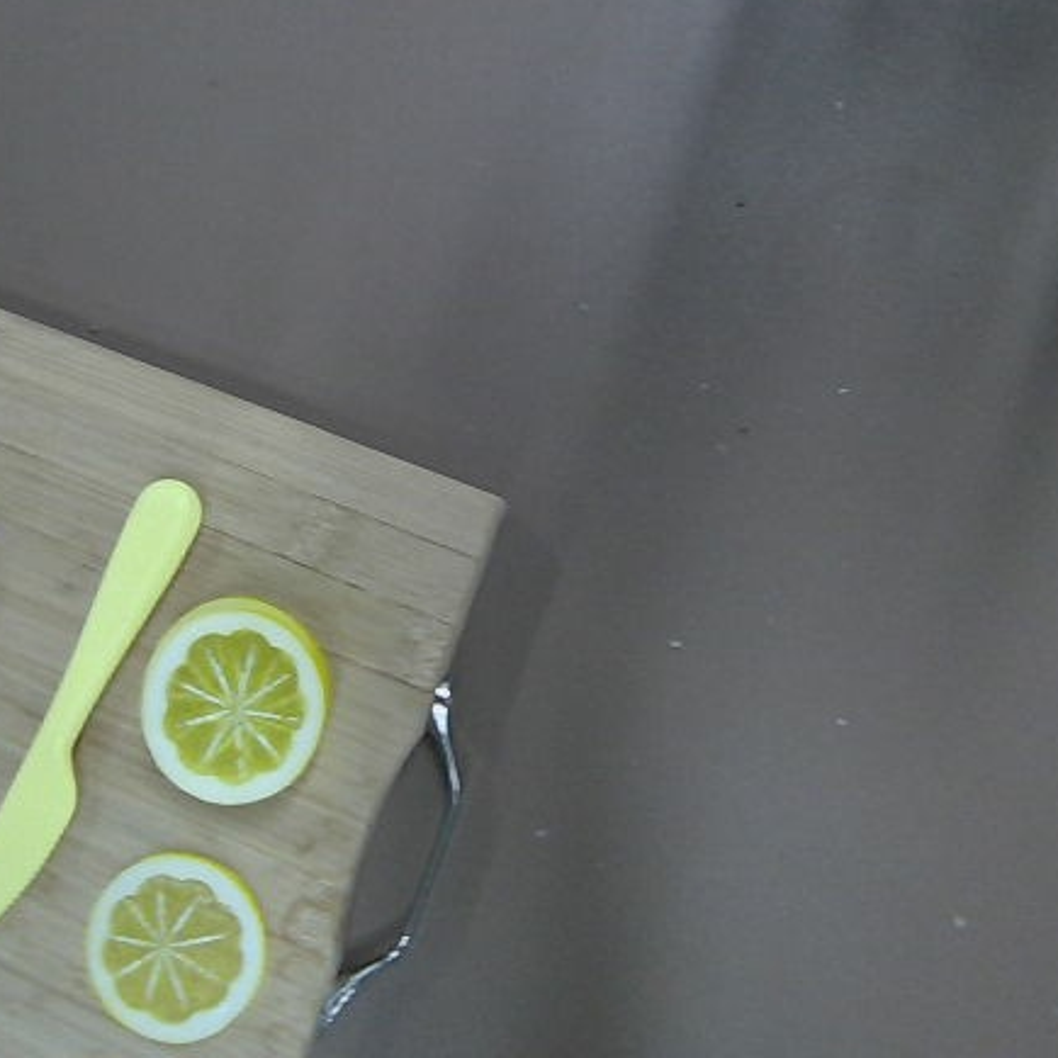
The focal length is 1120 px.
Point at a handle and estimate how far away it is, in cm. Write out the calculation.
Location: (166, 511)
Endpoints: (53, 740), (182, 484)
Span in the image = √((182 − 53)² + (740 − 484)²) = 287 px
Real span ≈ 9.2 cm
Distance = focal length × real span / span in the image = 1120 × 9.2 / 287 = 35.9 cm
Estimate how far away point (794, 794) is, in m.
0.351
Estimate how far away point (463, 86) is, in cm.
37.6
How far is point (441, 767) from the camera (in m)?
0.363
